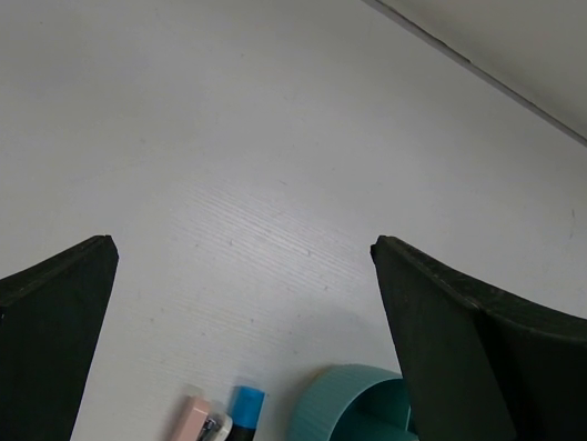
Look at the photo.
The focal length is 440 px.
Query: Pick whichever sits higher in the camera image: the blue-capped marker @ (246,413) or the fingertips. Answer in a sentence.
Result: In the camera image, the fingertips appear higher than the blue-capped marker @ (246,413).
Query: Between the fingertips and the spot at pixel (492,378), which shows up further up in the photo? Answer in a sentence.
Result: In the photo, the fingertips appear further up.
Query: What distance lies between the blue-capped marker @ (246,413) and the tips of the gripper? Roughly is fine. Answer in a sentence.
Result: The gap from the gripper tips to the blue-capped marker @ (246,413) is around 31 centimeters.
